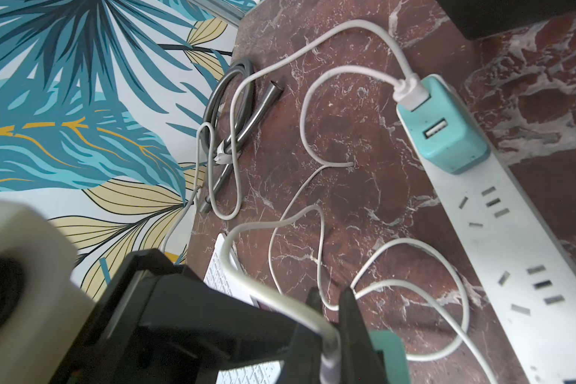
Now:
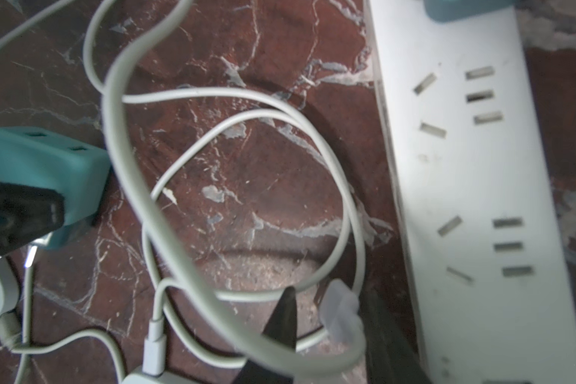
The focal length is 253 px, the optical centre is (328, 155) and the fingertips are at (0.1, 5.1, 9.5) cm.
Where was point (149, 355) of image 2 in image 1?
out of view
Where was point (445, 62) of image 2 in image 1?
[469, 190]
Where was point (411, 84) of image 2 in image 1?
[457, 204]
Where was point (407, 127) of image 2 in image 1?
[463, 226]
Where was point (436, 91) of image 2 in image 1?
[469, 205]
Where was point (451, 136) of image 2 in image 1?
[485, 226]
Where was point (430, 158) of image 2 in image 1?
[479, 240]
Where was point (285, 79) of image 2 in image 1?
[399, 210]
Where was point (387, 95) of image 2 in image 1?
[446, 212]
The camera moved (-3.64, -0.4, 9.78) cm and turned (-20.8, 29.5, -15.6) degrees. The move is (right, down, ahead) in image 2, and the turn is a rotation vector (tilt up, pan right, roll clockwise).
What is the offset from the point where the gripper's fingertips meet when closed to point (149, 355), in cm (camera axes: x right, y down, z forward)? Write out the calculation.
In image 1: out of view, so can't triangulate
Estimated depth ~ 12.4 cm
Right of the camera ~ -8.8 cm
Down from the camera ~ 9.2 cm
Offset = (right, down, depth) - fingertips = (-8.8, 9.2, 12.4) - (0.1, 5.1, 9.5) = (-8.9, 4.1, 2.9) cm
Would closing now pinch that exact spot? no
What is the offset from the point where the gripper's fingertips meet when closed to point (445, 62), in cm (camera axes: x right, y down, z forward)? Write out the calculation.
In image 1: (469, 190)
Lens distortion: small
With the camera's turn undone = (469, 190) rotated by (20.8, -29.5, 15.6) degrees = (326, 113)
Disparity in x = 326 - 445 = -119 px
Pixels from centre = 326 - 328 = -2 px
Depth = (focal length * move right - pixels from centre * move ahead) / disparity = (253 * (-3.64) - (-2) * 9.78) / (-119) = (-920.92 - (-19.56)) / (-119) = -901.36 / (-119) = 7.6 cm
Right of the camera ~ 3.5 cm
Down from the camera ~ -2.6 cm
Offset = (right, down, depth) - fingertips = (3.5, -2.6, 7.6) - (0.1, 5.1, 9.5) = (3.4, -7.7, -1.9) cm
Would closing now pinch that exact spot? no
